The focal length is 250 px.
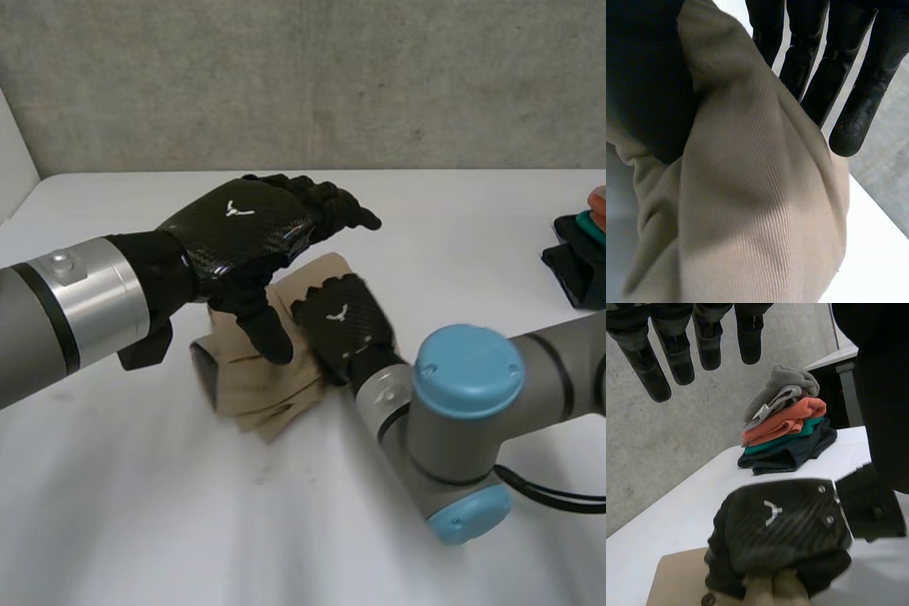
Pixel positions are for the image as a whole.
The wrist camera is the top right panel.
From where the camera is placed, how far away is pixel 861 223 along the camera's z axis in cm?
34.8

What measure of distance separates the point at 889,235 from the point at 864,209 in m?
0.062

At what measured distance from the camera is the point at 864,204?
461 millimetres

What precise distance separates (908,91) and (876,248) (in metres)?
0.402

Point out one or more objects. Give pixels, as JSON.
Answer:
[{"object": "cloth", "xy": [759, 221]}]

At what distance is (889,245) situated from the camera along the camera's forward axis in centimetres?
36.2

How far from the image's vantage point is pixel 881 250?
32.0 centimetres

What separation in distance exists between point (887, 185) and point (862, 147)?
0.345 feet

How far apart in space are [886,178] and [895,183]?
0.88 inches

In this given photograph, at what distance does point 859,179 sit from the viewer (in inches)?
23.24

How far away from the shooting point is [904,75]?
1.830ft

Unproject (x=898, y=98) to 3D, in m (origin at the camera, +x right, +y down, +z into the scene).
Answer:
(0.329, -0.123, 0.560)

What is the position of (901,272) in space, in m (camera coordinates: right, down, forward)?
(0.187, 0.157, 0.311)

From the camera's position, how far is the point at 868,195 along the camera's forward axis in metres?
0.555

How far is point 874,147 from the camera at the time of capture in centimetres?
57.9
